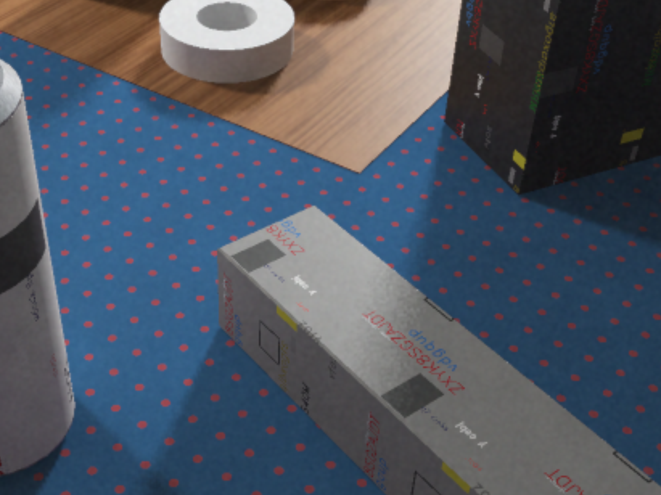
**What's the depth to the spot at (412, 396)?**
approximately 0.316 metres

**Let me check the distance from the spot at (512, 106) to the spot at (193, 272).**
approximately 0.154 metres

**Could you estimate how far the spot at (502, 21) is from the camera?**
approximately 0.440 metres

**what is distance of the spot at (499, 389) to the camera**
approximately 0.320 metres

